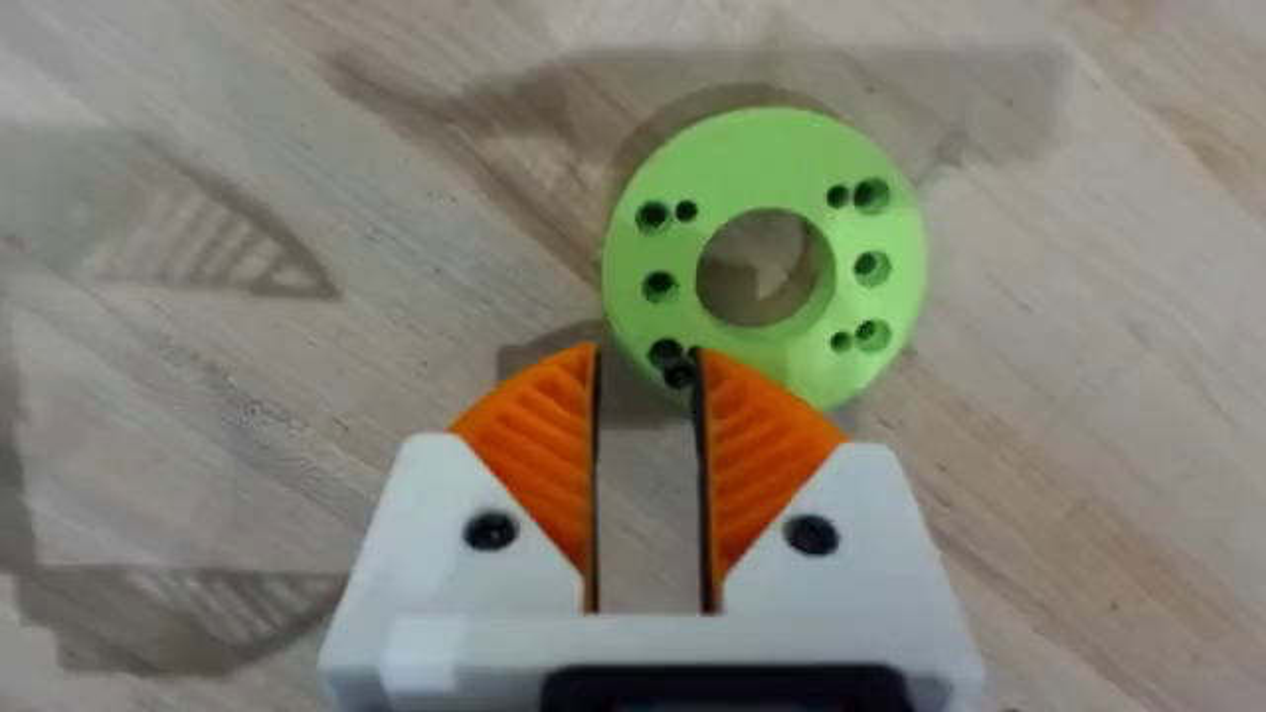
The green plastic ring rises 1.9 centimetres from the table.
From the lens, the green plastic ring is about 20.3 centimetres away.
